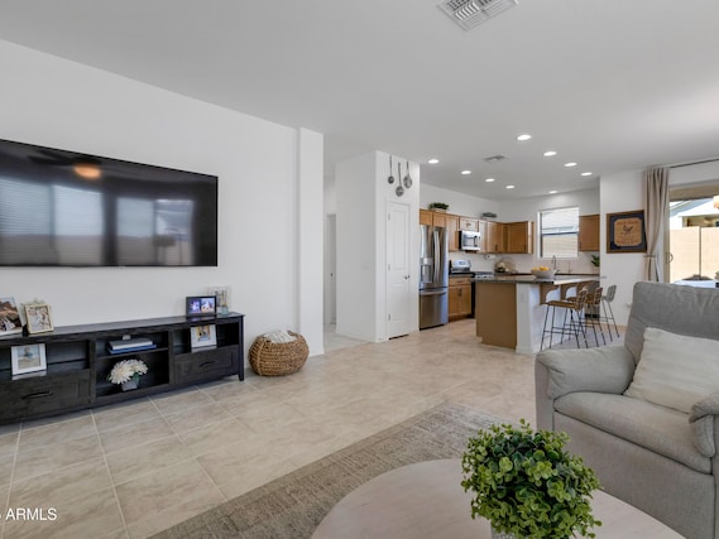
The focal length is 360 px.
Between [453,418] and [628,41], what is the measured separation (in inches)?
118

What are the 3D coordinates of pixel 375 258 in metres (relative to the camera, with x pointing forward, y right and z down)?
(5.11, 0.24, -0.16)

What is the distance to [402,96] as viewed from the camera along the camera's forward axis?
3455mm

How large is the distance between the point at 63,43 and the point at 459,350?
15.8 feet

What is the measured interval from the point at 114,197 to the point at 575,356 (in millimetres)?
3556

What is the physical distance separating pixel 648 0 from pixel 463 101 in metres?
1.58

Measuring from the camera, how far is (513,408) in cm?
274

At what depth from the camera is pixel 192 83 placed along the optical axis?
328cm

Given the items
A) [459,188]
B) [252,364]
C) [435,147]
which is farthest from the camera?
[459,188]

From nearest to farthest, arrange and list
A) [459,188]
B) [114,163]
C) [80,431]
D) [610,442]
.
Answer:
1. [610,442]
2. [80,431]
3. [114,163]
4. [459,188]

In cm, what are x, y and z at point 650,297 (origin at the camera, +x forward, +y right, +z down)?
(201, 167, 16)

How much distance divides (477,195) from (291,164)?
17.6 feet

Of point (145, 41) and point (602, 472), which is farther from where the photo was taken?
point (145, 41)

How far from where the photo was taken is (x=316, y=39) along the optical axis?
2614mm

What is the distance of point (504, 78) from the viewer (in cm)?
308

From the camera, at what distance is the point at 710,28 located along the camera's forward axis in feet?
7.78

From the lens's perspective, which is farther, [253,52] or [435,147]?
[435,147]

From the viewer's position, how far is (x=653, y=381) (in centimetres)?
168

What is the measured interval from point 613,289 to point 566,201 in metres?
3.41

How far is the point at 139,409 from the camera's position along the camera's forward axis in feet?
9.38

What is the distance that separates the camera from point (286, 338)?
3780 mm

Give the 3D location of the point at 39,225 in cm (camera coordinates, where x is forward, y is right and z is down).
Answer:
(276, -238, -33)

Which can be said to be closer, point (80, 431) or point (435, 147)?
point (80, 431)
